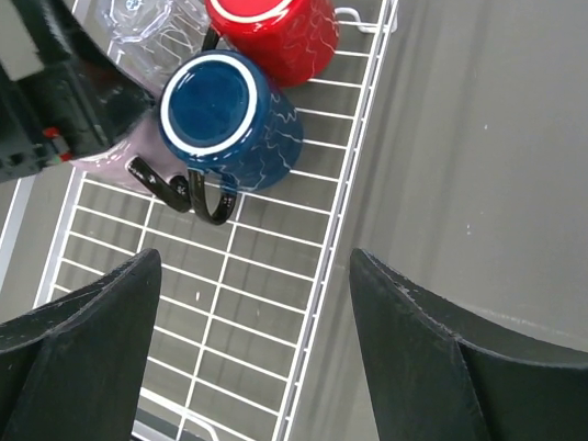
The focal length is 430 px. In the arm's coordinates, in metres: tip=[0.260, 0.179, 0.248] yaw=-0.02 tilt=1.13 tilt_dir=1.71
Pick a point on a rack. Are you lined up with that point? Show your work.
Rack: at (245, 281)
Going straight down, the gripper lands at: (325, 278)
Error right in the image ≈ -0.090 m
Error up in the image ≈ 0.003 m
Image right, in the arm's axes = (cos(yaw), sin(yaw)) = (cos(-0.02), sin(-0.02)) = (1.000, -0.020)
Image up, in the arm's axes = (-sin(yaw), cos(yaw)) = (0.020, 1.000)
Move = error right × image right + error up × image up = -0.090 × (1.000, -0.020) + 0.003 × (0.020, 1.000) = (-0.090, 0.005) m
New position = tip + move = (0.260, 0.179) + (-0.090, 0.005) = (0.170, 0.184) m
Distance to move = √((-0.090)² + 0.005²) = 0.090 m
Lined up (within 0.02 m)? 0.090 ≥ 0.02, so no
